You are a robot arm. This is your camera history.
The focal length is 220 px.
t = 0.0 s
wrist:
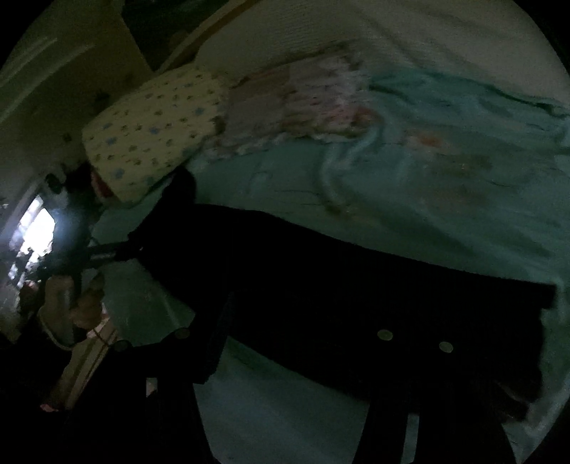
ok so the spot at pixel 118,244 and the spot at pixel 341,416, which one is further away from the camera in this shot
The spot at pixel 118,244, by depth.
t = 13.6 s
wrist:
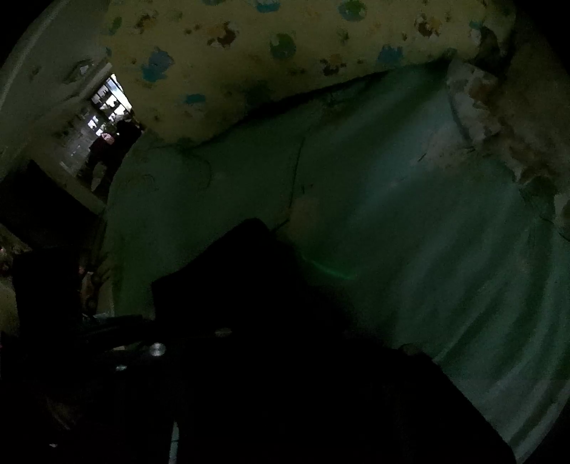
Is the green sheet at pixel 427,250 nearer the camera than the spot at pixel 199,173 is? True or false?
True.
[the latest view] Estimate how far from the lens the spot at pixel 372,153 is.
Looks like 15.6 cm.
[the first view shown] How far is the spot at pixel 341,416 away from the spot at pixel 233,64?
Somewhere around 81.4 cm.
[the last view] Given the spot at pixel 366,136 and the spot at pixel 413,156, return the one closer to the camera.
The spot at pixel 413,156, I think.
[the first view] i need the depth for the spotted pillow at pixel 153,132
Roughly 50.7 cm from the viewpoint.
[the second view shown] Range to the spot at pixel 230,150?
The depth is 21.4 cm.
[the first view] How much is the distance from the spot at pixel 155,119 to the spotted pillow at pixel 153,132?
Best guess: 4.6 cm.
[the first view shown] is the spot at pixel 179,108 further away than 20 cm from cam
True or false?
True.
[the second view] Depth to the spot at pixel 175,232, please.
Looks like 20.4 cm.
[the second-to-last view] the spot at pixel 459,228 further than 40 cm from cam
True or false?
False.
